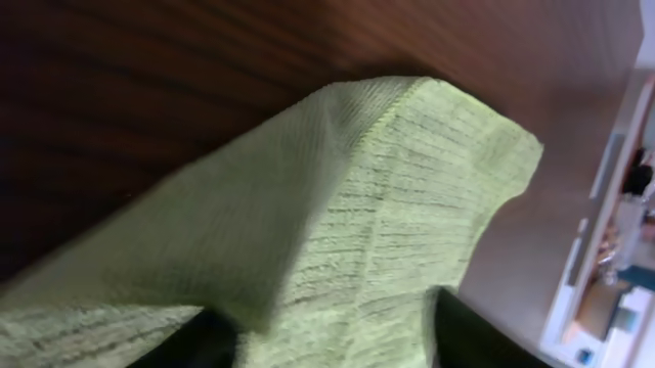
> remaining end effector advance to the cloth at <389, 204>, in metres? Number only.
0.097
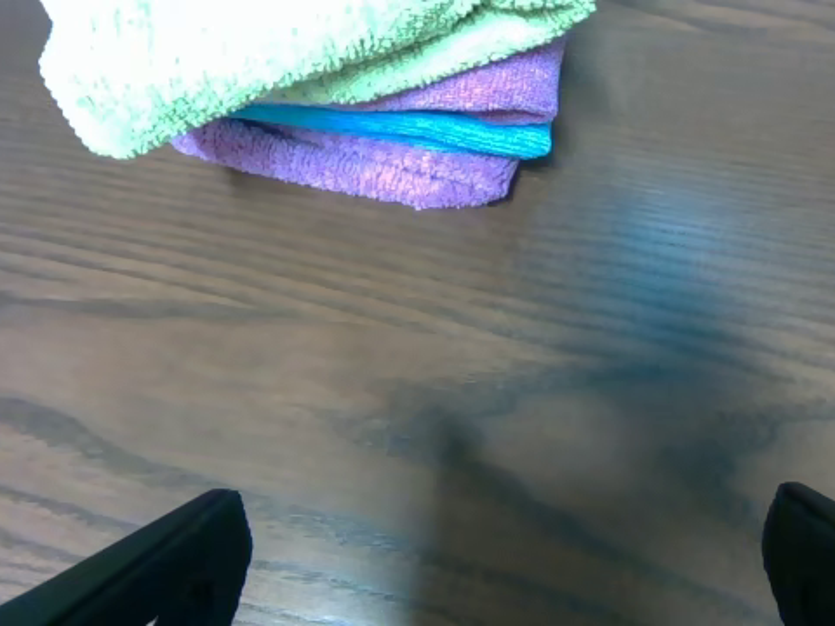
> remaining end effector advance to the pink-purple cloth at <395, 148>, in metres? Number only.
0.164
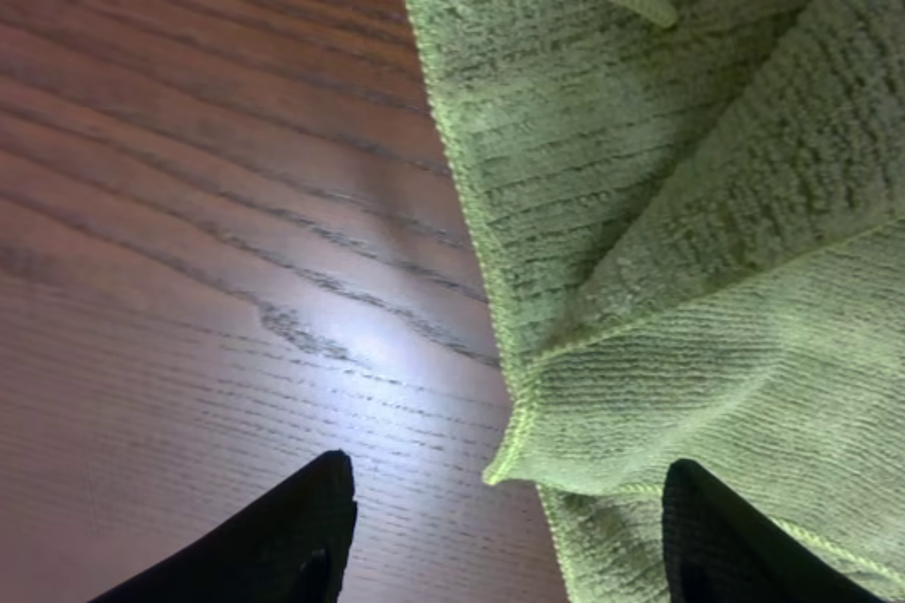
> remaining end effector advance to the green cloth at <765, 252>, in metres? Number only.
0.028
